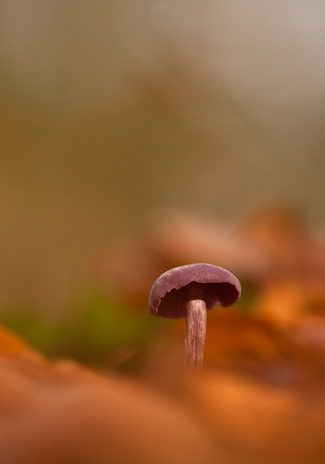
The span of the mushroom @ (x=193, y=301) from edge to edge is 3 cm.
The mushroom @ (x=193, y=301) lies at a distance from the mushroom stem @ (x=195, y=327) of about 1 cm.
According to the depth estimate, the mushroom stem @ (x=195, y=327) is 19 cm from the camera.
